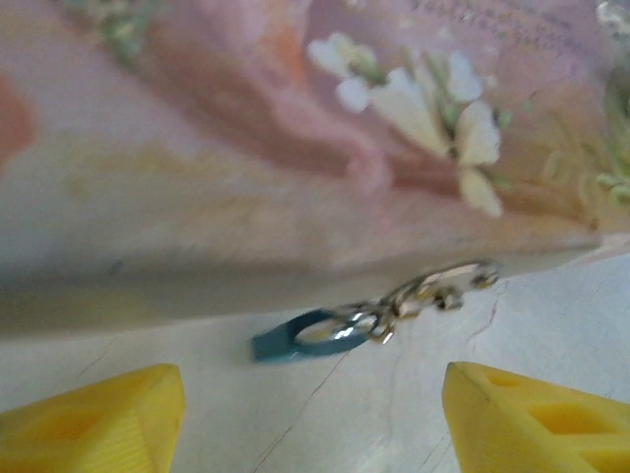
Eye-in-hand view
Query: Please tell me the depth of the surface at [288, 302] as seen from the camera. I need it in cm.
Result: 5.1 centimeters
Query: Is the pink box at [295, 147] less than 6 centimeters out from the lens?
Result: Yes
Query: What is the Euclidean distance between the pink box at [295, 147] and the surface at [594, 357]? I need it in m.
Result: 0.229 meters
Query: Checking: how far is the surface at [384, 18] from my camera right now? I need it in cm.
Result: 6.3 centimeters
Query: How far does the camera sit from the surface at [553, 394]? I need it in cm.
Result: 7.1 centimeters
